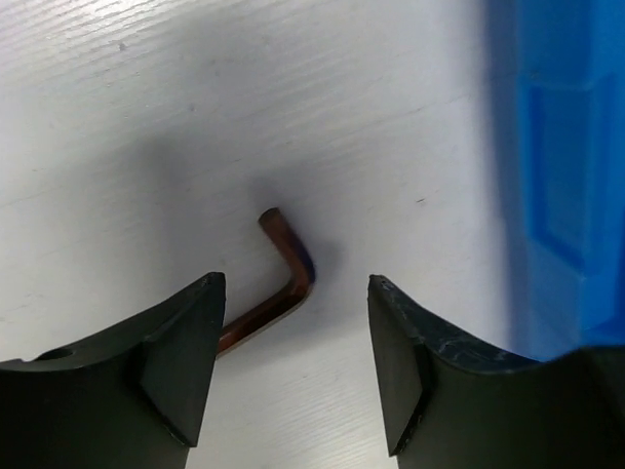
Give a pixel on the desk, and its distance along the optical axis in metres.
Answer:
(195, 90), 0.135 metres

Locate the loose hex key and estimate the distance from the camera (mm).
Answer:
(299, 280), 177 mm

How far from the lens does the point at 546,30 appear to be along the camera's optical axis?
118 mm

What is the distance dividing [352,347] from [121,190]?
13.5 centimetres

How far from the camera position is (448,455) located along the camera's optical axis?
68 millimetres

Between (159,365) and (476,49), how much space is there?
0.151 metres

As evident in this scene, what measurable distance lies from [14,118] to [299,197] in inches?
3.90

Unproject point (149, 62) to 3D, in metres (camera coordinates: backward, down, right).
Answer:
(-0.128, -0.055, -0.052)

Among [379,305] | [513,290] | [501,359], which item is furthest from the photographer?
[513,290]

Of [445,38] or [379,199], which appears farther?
[379,199]

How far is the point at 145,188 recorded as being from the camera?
147 mm

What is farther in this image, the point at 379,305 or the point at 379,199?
the point at 379,199

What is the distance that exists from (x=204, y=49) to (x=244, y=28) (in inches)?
0.58

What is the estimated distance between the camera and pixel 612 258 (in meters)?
0.145

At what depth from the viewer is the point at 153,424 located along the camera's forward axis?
8.3 centimetres

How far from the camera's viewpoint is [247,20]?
129 millimetres

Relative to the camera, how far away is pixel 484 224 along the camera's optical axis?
0.193m

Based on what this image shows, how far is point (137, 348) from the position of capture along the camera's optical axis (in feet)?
0.259

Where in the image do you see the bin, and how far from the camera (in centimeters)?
[575,142], 12.7 centimeters

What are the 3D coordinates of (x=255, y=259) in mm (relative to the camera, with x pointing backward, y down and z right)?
(-172, 11, -24)
